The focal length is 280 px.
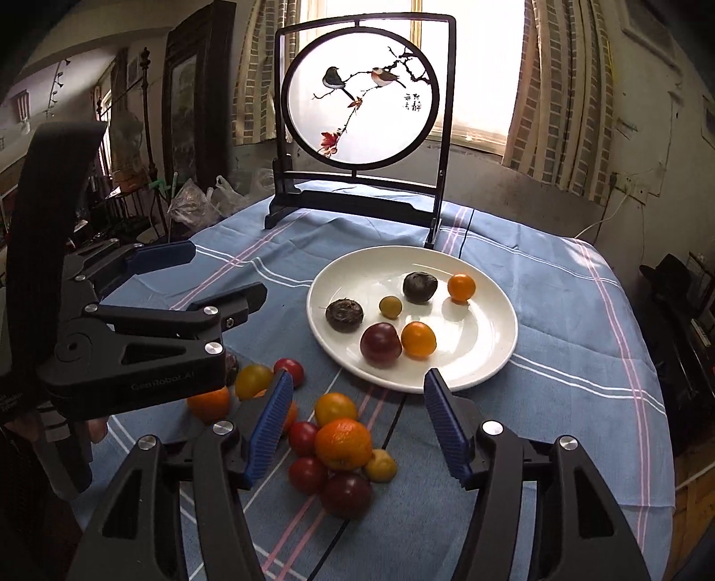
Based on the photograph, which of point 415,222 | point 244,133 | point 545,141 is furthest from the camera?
point 244,133

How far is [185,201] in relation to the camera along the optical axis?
99.7cm

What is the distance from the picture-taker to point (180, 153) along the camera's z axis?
130.2 cm

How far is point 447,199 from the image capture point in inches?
43.29

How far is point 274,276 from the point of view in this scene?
1.326ft

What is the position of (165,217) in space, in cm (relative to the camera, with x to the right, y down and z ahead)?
(-154.1, -69.0, 171.2)

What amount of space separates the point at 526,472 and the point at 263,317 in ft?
1.065

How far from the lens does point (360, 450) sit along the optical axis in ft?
0.578

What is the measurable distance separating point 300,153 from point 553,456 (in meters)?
1.498

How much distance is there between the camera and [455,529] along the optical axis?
0.150 meters

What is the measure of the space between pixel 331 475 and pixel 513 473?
0.536 feet

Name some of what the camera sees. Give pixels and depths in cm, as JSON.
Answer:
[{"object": "dark plum", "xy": [346, 495], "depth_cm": 15.5}, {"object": "orange tomato", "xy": [418, 340], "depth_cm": 27.3}, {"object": "purple plum", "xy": [380, 344], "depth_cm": 25.9}, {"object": "small green fruit", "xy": [389, 307], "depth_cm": 32.5}]

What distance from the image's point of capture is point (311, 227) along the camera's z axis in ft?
1.770

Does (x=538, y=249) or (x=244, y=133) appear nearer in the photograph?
(x=538, y=249)

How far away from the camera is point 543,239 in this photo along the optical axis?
55.5cm

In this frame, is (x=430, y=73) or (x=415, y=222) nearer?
(x=430, y=73)

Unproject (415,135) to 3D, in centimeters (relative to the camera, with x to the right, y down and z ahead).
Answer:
(10.0, -30.2, 41.9)

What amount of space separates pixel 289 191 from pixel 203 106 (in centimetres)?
117.8
